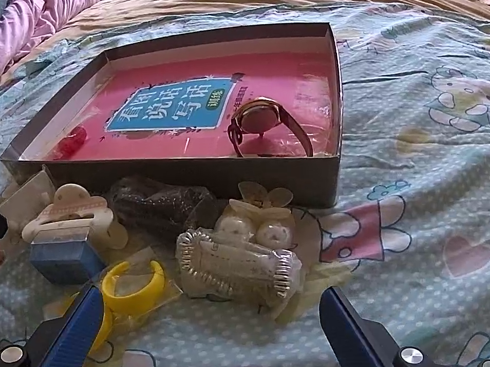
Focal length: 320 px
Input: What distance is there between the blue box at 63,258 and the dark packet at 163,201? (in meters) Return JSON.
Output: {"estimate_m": 0.070}
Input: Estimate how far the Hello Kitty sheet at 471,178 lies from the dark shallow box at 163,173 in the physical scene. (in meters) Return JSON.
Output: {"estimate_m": 0.211}
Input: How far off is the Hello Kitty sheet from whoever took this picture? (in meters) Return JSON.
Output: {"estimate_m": 0.160}
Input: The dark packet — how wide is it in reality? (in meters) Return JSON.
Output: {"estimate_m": 0.032}
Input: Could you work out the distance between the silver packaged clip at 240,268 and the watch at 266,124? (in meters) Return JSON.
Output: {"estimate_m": 0.123}
